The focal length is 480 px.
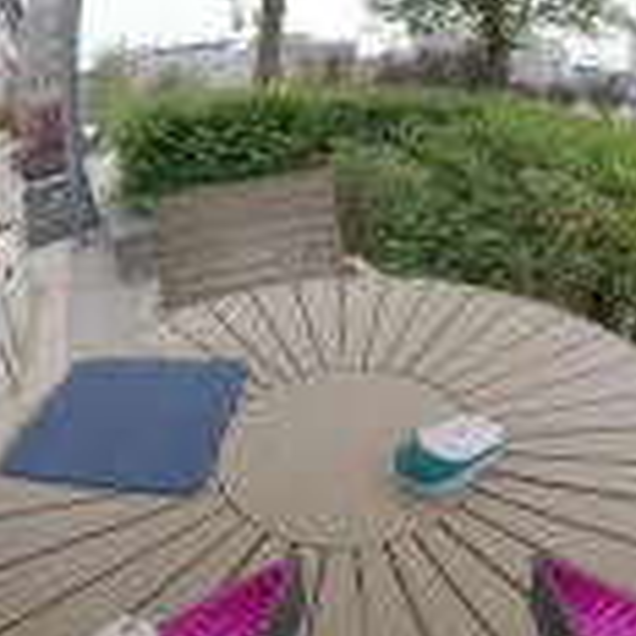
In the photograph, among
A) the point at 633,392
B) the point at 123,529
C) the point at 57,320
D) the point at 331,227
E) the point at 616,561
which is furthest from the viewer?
the point at 57,320

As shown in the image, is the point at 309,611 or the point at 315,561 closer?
the point at 309,611

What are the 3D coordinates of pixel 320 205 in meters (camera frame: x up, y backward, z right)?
(0.290, -1.221, -0.001)

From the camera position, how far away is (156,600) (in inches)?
11.02

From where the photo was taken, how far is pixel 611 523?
28.9 cm

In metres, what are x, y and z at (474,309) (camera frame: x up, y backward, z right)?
(0.014, -0.638, 0.213)

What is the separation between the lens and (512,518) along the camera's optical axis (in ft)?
1.028

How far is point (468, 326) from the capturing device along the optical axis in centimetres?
59.6

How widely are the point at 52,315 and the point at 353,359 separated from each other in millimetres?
2881

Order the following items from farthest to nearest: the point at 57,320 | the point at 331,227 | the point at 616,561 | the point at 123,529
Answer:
1. the point at 57,320
2. the point at 331,227
3. the point at 123,529
4. the point at 616,561

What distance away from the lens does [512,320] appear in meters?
0.603

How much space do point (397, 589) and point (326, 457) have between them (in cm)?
14.4

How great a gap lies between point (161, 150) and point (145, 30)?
251.7cm

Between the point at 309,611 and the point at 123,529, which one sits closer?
the point at 309,611

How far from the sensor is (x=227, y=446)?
42.5cm

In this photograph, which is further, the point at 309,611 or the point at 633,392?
the point at 633,392

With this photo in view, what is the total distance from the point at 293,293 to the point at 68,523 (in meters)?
0.470

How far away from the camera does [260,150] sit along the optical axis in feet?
11.244

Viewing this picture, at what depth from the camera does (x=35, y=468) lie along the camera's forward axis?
40.4 centimetres

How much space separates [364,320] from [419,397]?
0.184m

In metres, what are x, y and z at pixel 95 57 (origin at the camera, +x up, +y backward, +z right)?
(2.912, -4.232, -2.624)

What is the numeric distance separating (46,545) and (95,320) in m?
2.522

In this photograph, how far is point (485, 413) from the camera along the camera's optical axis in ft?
1.418
